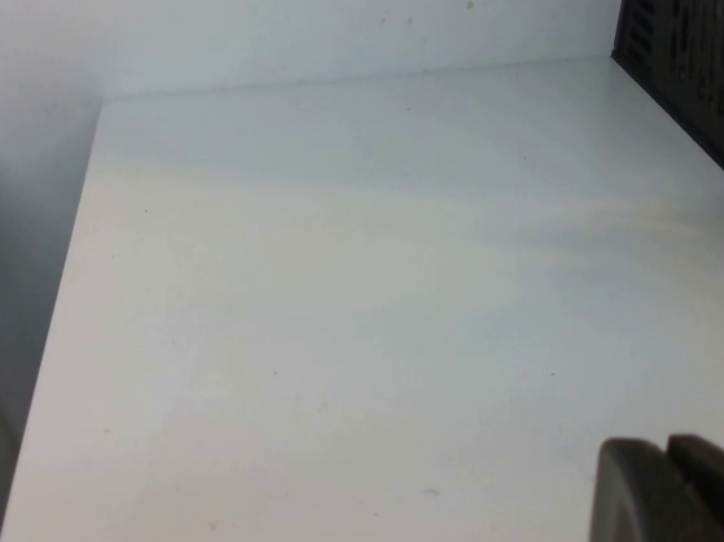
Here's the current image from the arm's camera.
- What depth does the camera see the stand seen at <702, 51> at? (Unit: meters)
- 0.502 metres
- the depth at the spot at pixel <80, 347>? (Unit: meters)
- 0.365 metres
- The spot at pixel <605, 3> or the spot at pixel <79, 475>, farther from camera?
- the spot at pixel <605, 3>
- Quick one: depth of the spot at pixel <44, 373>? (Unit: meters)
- 0.353 metres
